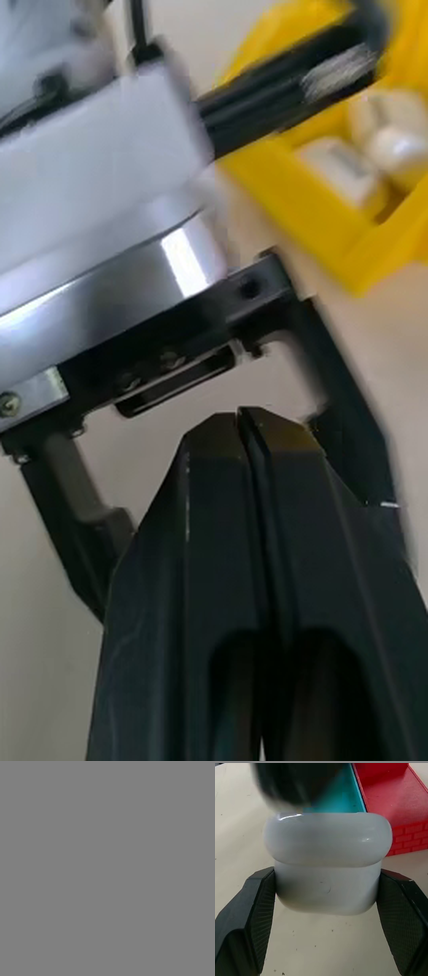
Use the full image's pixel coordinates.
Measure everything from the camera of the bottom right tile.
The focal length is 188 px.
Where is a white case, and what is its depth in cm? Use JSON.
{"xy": [326, 864], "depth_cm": 8.0}
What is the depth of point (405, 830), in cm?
17.5
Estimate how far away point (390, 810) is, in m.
0.249
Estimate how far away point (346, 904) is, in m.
0.087
